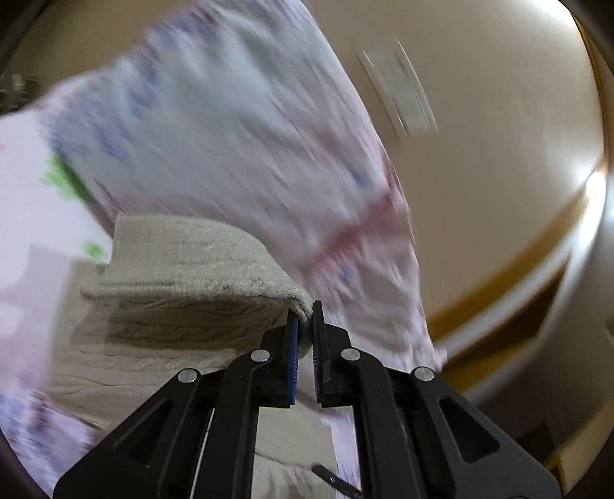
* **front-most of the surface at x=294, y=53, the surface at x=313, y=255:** the surface at x=294, y=53
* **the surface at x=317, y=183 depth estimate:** 284 millimeters
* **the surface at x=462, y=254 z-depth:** 484 millimeters
